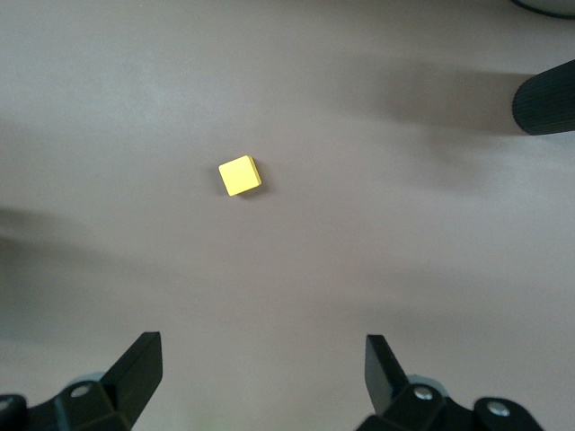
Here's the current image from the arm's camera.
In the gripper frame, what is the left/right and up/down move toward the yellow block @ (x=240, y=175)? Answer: Go 6.1 centimetres left and 8.0 centimetres up.
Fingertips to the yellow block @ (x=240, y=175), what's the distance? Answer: Close to 39.2 centimetres.
